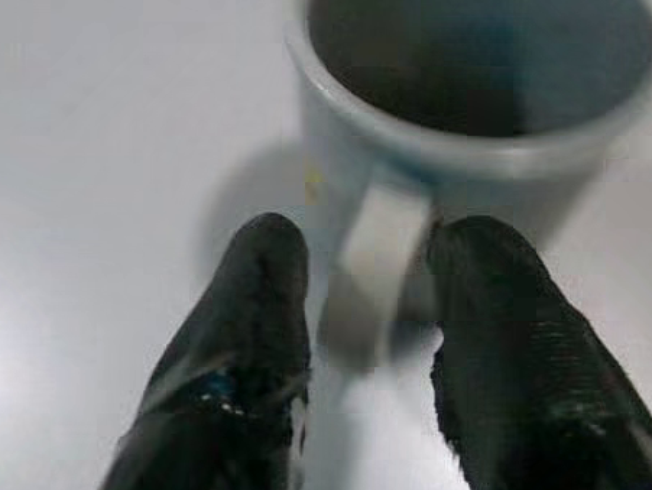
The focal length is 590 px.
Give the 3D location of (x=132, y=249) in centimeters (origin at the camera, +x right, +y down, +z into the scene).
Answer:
(-6.1, 0.1, 18.4)

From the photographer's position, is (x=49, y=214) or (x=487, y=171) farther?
(x=49, y=214)

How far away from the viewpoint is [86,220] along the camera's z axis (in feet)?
0.621

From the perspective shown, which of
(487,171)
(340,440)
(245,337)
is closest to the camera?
(245,337)

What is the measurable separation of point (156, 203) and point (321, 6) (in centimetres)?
8.9

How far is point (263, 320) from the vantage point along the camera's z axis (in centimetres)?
7.1

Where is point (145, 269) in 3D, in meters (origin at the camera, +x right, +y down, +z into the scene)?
(-0.056, 0.007, 0.181)

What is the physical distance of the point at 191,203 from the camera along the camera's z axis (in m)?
0.191

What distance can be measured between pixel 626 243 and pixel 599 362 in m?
0.131

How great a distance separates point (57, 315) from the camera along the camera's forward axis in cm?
17.5

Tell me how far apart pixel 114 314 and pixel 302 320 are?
0.116 meters

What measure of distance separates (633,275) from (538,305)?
12.3 centimetres

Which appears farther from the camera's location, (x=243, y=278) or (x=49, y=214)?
(x=49, y=214)

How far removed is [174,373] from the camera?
0.067m

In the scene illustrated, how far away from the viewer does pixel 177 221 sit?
0.188 metres

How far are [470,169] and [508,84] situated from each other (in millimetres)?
73

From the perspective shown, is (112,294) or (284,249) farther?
(112,294)

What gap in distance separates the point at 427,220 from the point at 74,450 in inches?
4.46

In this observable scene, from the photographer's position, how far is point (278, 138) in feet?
0.662

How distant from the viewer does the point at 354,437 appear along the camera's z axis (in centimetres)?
15.6

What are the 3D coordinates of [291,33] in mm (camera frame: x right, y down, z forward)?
(-7, -43, 116)

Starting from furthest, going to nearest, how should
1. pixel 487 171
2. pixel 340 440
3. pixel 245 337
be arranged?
1. pixel 340 440
2. pixel 487 171
3. pixel 245 337

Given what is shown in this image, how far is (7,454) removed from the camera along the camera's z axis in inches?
6.20
